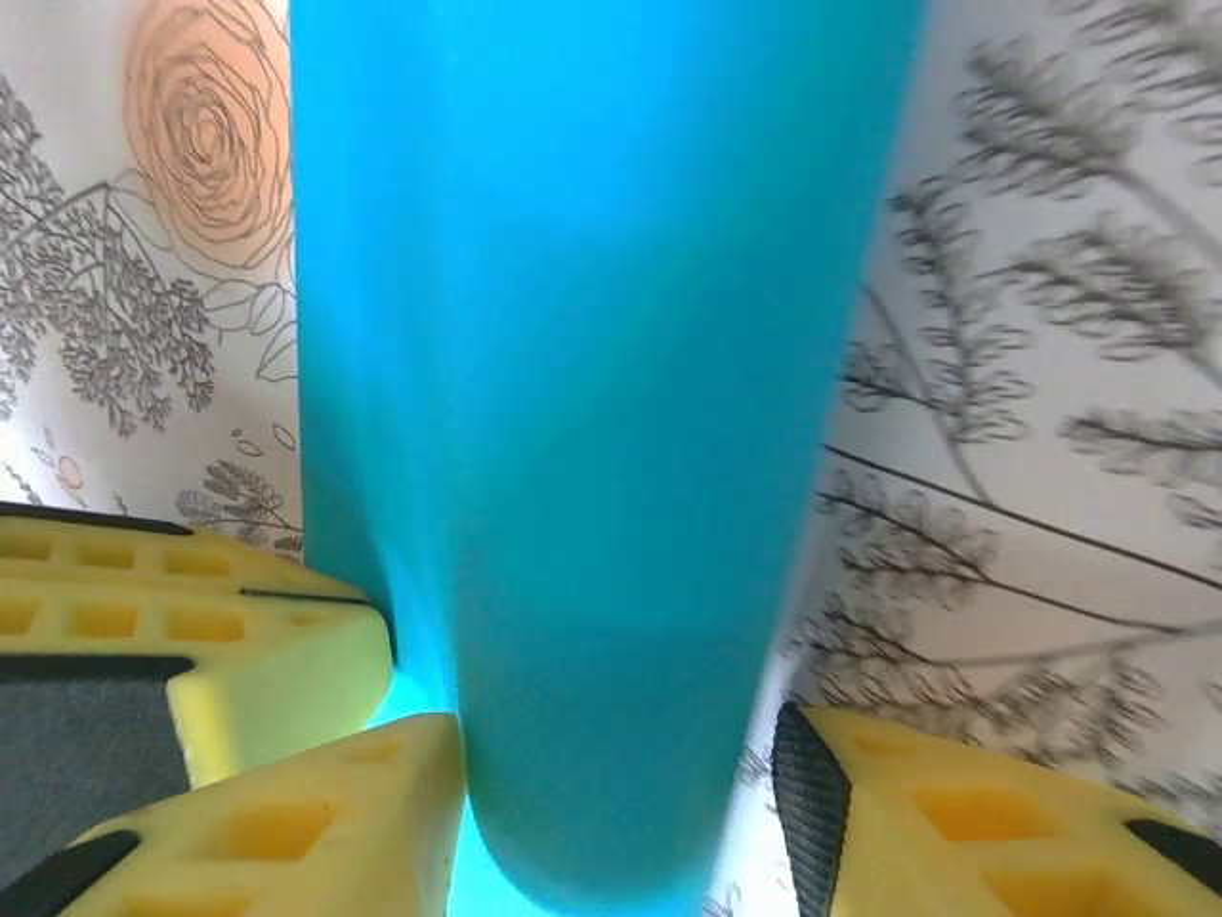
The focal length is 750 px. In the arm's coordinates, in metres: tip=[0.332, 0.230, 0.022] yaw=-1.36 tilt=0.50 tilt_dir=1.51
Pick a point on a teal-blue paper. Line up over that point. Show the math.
Teal-blue paper: at (583, 218)
Spot straight below the gripper: (640, 722)
Gap right in the picture ≈ -0.005 m
Gap up in the picture ≈ 0.062 m
Picture right, in the arm's axes = (cos(yaw), sin(yaw)) = (cos(-1.36), sin(-1.36)) = (0.209, -0.978)
Picture up, in the arm's axes = (-sin(yaw), cos(yaw)) = (0.978, 0.209)
Move = gap right × picture right + gap up × picture up = -0.005 × (0.209, -0.978) + 0.062 × (0.978, 0.209) = (0.060, 0.018) m
New position = tip + move = (0.332, 0.230) + (0.060, 0.018) = (0.392, 0.248) m
Length of the move = √(0.060² + 0.018²) = 0.063 m
Already lined up (within 0.02 m)? 0.063 ≥ 0.02, so no
